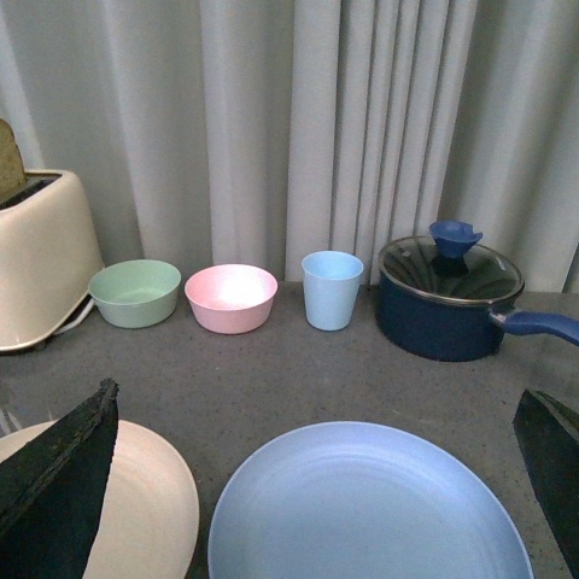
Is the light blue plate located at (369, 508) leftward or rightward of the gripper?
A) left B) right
B)

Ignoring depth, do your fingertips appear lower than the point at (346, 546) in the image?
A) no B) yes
A)

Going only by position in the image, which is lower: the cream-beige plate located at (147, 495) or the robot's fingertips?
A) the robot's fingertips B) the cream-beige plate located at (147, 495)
B)

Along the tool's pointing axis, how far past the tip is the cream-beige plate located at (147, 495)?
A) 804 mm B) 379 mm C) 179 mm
C)

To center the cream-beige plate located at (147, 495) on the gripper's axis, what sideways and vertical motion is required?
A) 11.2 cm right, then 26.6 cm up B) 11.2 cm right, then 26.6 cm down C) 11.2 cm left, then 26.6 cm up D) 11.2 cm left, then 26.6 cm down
D)

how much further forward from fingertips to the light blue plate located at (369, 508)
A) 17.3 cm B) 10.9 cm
A)

